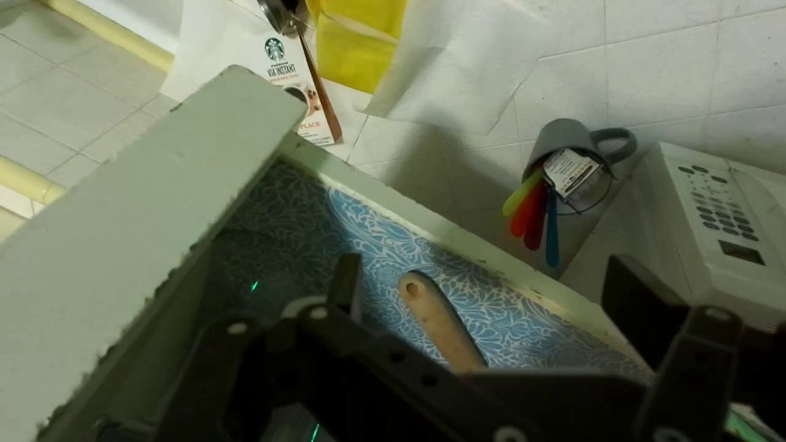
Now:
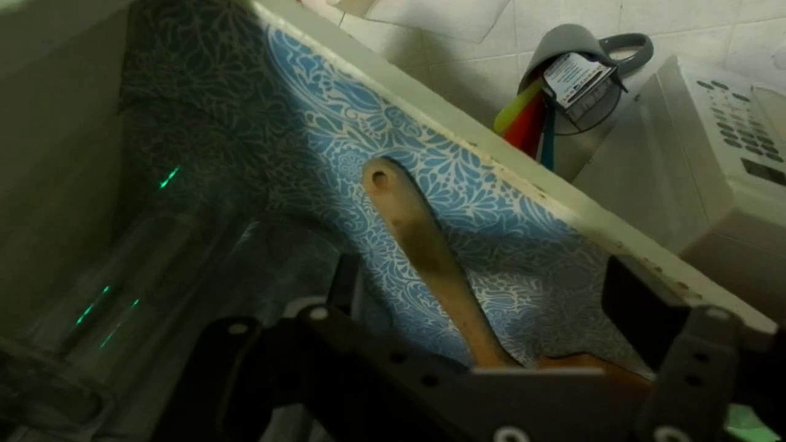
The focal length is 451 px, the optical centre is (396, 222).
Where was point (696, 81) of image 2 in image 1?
[678, 167]
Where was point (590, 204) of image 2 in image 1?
[578, 300]
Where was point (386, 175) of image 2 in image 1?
[416, 285]
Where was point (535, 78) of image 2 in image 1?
[536, 169]
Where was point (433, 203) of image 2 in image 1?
[453, 302]
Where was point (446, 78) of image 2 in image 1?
[459, 164]
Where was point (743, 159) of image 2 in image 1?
[720, 241]
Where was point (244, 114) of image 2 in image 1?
[307, 241]
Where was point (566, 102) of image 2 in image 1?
[564, 191]
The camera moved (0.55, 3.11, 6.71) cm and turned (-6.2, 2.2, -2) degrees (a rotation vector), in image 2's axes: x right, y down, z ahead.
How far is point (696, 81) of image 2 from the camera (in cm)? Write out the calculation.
Match in image 1: (678, 167)
Lens distortion: small
Without the rotation = (678, 167) rotated by (6.2, -2.2, 2) degrees = (662, 128)
Shift in y = 128 - 81 = 47 px
Pixels from centre = 128 - 222 = -94 px
Depth = (focal length * move down - pixels from centre * move ahead) / shift = (451 * 3.11 - (-94) * 6.71) / 47 = (1402.61 - (-630.74)) / 47 = 2033.35 / 47 = 43.3 cm
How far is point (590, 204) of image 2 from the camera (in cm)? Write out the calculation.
Match in image 1: (578, 300)
Lens distortion: small
Without the rotation = (578, 300) rotated by (6.2, -2.2, 2) degrees = (554, 256)
Shift in y = 256 - 204 = 52 px
Pixels from centre = 256 - 222 = 34 px
Depth = (focal length * move down - pixels from centre * move ahead) / shift = (451 * 3.11 - 34 * 6.71) / 52 = (1402.61 - 228.14) / 52 = 1174.47 / 52 = 22.6 cm
